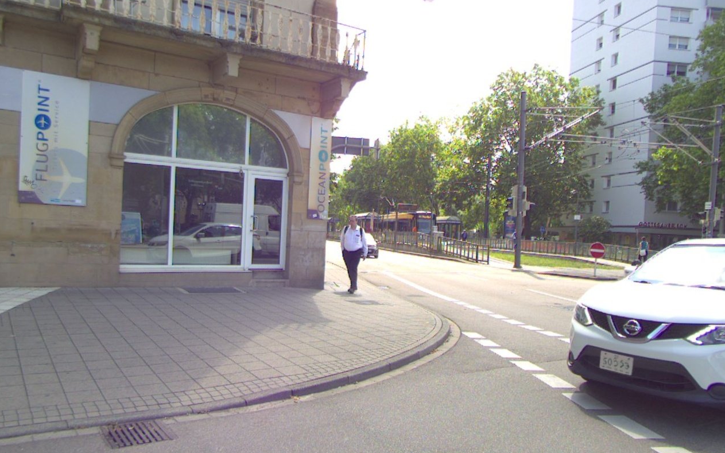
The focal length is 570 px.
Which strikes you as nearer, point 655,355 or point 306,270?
point 655,355

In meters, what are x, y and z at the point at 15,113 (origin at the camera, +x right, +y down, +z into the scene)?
(-5.97, -1.88, 9.30)

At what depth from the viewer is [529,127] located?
66.6 m

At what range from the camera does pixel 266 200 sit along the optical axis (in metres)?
17.1

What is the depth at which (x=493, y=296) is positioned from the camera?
1432 cm

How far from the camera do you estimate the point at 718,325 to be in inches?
201

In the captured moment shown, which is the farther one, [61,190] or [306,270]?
[306,270]

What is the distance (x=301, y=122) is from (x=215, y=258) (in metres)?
3.44

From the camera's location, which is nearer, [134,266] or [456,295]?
[134,266]

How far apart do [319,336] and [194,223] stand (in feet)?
29.5

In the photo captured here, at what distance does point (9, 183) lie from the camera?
928 cm

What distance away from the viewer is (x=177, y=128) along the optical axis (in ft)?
36.6

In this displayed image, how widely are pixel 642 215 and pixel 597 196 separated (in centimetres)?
791

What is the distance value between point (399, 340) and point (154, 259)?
591cm

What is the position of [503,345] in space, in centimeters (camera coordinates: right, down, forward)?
(189, 156, 783)

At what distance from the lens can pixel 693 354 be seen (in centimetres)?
512

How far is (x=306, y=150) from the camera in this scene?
41.6ft

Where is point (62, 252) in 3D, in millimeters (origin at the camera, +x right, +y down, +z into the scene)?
(-5437, 456, 9817)

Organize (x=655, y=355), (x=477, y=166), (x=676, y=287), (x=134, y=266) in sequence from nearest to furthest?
(x=655, y=355) → (x=676, y=287) → (x=134, y=266) → (x=477, y=166)

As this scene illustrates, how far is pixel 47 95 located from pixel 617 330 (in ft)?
31.0

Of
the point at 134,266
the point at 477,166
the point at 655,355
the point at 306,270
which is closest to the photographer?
the point at 655,355

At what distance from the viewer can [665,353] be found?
5201 millimetres

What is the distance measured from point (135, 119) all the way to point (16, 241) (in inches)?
121
